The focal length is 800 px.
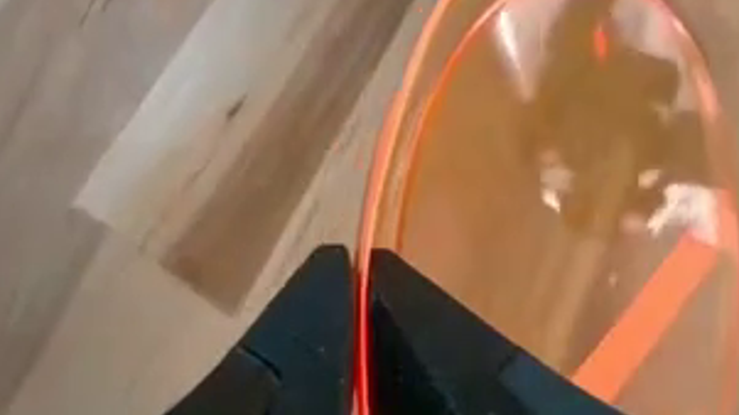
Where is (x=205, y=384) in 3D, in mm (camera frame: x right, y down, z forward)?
(-14, 15, 67)

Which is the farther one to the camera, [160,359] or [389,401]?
[160,359]

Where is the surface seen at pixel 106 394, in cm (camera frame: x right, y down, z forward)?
(-5.7, 4.0, 17.1)

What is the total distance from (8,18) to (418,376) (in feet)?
0.453

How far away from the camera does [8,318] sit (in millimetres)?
161

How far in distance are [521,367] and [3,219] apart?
0.128m

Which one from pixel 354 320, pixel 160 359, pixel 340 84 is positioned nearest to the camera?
pixel 354 320

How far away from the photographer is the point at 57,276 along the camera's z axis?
0.168 metres

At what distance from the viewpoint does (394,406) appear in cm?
8.3

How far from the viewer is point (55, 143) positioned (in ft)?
0.557

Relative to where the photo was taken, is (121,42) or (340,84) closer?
(121,42)

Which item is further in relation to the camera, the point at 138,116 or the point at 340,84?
the point at 340,84

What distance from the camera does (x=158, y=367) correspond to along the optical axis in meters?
0.178

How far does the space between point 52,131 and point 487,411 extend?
136 millimetres

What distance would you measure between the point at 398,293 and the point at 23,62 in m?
0.120

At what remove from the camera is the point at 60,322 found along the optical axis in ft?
0.547

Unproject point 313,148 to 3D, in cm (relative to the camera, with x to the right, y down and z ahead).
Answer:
(-1.5, -1.6, 20.7)

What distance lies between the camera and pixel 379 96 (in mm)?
220

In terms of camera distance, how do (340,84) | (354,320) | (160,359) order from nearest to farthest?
(354,320), (160,359), (340,84)

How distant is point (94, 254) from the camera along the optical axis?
0.566ft

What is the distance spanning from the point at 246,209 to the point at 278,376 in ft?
0.420

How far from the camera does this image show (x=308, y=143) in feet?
0.675

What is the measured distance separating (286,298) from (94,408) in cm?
10.3
